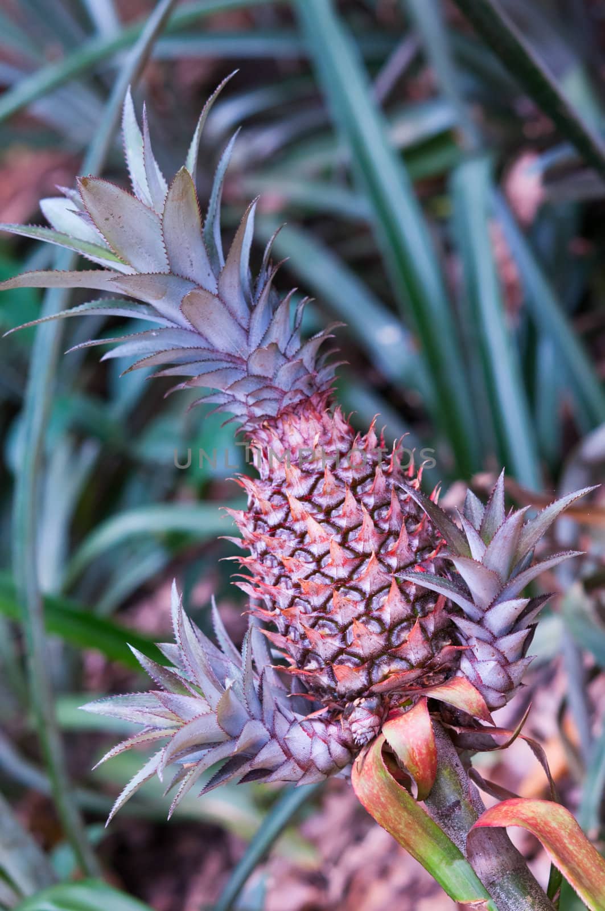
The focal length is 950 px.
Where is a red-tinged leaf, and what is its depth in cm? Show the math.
Location: (415, 745)
Opposite edges: (406, 712), (427, 796)
Span in pixels = √((427 - 406)² + (796 - 712)²) = 87 px
Real span ≈ 4.0 cm
Distance from the camera = focal length × real span / span in pixels = 950 × 4.0 / 87 = 43.7 cm
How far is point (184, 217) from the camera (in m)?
0.477
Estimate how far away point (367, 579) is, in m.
0.469
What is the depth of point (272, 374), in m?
0.501
